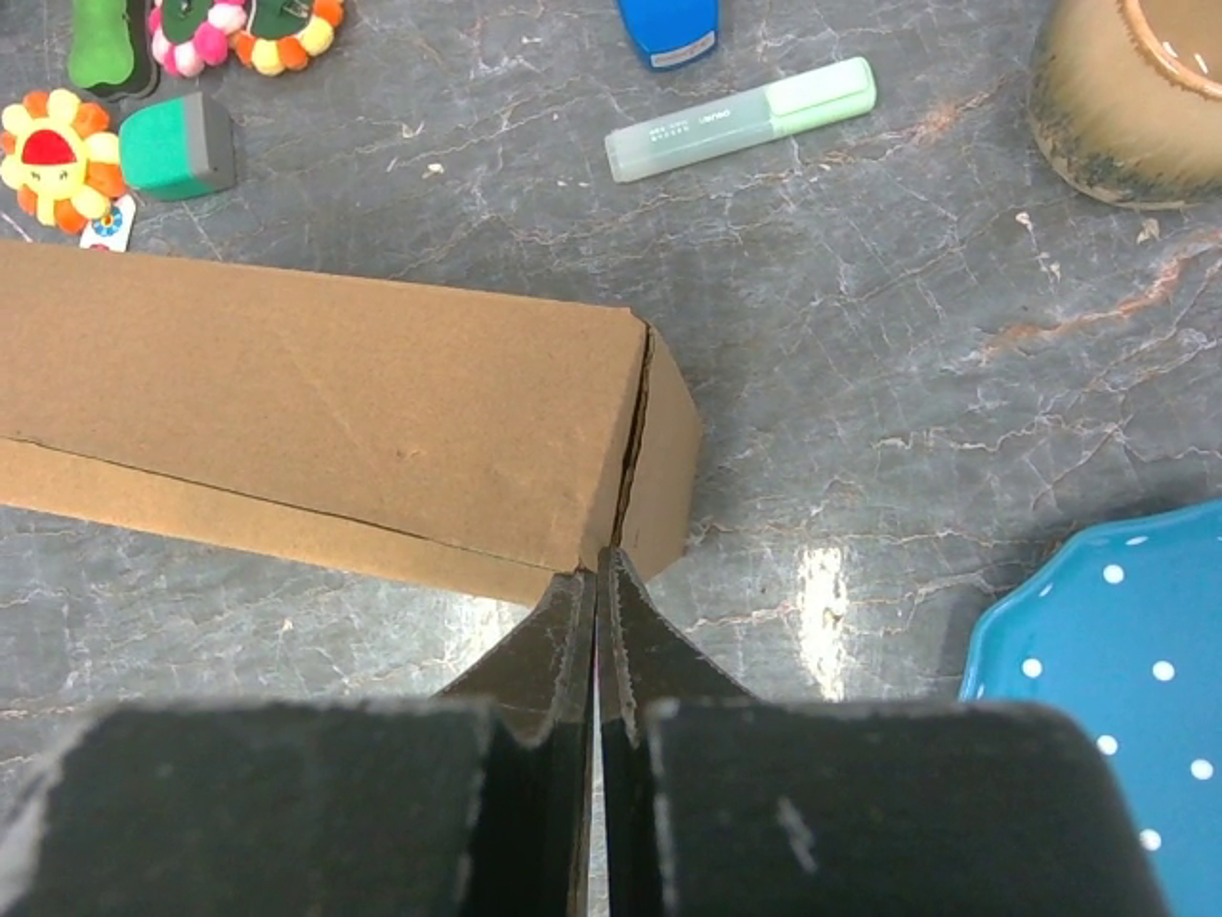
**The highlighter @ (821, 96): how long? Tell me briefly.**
It comes to about 11.6 cm.

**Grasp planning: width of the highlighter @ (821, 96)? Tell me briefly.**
2.2 cm or so.

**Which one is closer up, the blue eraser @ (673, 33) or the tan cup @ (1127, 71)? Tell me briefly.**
It looks like the tan cup is nearer.

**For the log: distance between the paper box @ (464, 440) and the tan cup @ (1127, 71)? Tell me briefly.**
~24.1 cm

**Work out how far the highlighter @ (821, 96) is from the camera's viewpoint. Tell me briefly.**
That's 31.4 cm.

